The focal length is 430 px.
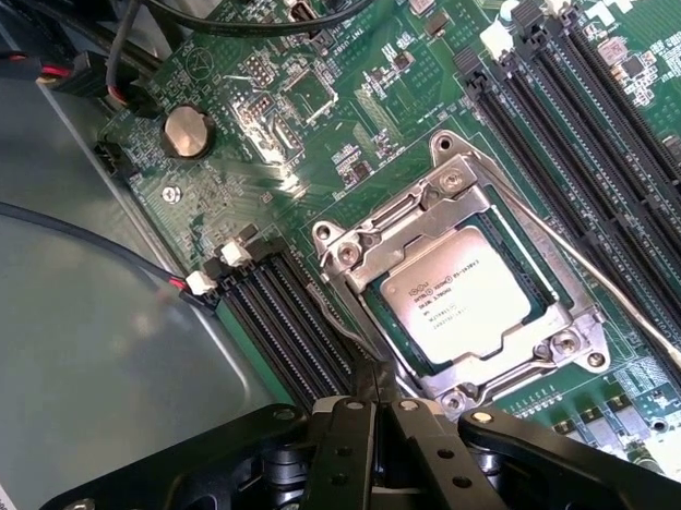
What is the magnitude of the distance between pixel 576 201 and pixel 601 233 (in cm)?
1.4

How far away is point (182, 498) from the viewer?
0.077 meters

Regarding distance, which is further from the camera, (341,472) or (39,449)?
(39,449)

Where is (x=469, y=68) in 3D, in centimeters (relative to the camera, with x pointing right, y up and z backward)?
(3.9, 5.7, -13.0)

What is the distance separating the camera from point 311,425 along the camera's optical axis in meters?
0.105

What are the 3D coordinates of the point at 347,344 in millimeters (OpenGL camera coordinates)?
(3, -37, -174)

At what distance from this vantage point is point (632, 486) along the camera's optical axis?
0.073m

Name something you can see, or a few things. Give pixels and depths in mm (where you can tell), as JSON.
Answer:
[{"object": "cpu", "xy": [458, 292], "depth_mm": 153}, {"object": "thin lever wire", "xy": [351, 332]}, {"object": "coin battery", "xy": [188, 131], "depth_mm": 174}]

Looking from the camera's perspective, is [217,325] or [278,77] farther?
[217,325]

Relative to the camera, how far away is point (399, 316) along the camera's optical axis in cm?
16.0

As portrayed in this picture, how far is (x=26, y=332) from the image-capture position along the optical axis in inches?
4.72

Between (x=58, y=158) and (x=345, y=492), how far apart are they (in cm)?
16.9

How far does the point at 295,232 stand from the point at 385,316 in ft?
0.162

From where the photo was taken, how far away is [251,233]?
17.8 centimetres

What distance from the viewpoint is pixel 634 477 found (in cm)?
7.6

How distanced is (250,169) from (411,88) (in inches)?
2.75

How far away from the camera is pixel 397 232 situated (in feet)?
0.515

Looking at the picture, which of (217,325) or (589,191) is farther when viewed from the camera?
(217,325)
